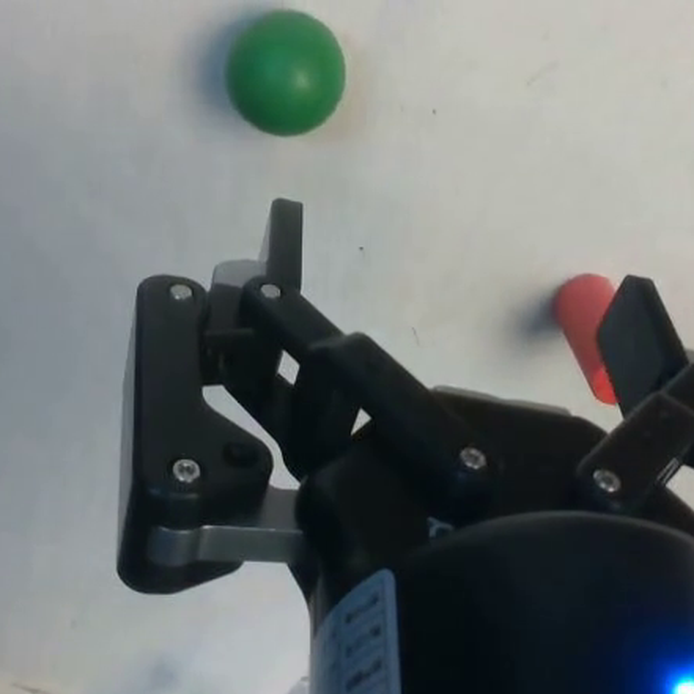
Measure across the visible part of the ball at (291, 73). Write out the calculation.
Actual size ≈ 4.1 cm
Opposite edges: (227, 73), (343, 73)
Size in pixels = 343 - 227 = 116 px
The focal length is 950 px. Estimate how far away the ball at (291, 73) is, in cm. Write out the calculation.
Depth = focal length × actual size / size in pixels = 950 × 4.1 / 116 = 33.6 cm
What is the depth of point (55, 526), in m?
0.513
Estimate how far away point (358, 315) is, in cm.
44.4
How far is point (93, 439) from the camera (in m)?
0.478
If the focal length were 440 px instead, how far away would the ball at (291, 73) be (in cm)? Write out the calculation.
Depth = focal length × actual size / size in pixels = 440 × 4.1 / 116 = 15.6 cm
